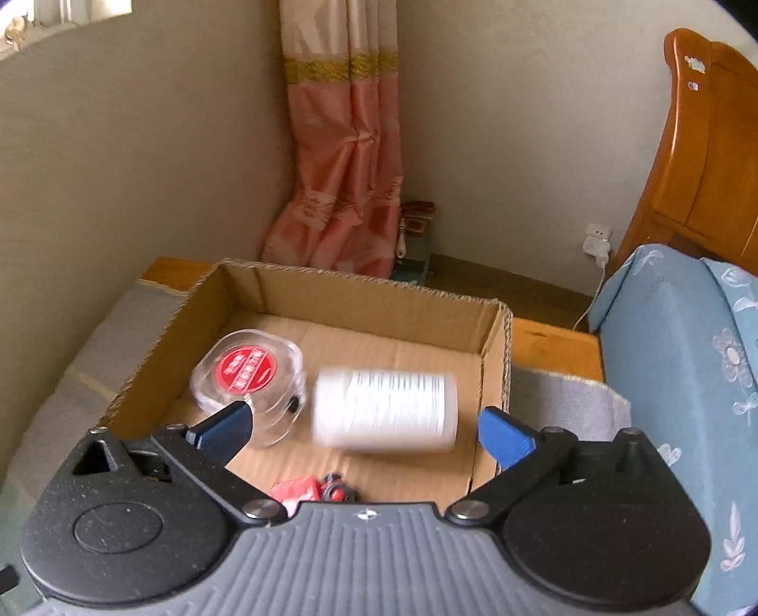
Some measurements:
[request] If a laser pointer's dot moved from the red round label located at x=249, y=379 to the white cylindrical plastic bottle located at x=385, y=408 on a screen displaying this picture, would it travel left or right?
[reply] right
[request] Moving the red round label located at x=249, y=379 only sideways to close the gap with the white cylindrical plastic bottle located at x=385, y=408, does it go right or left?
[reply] right
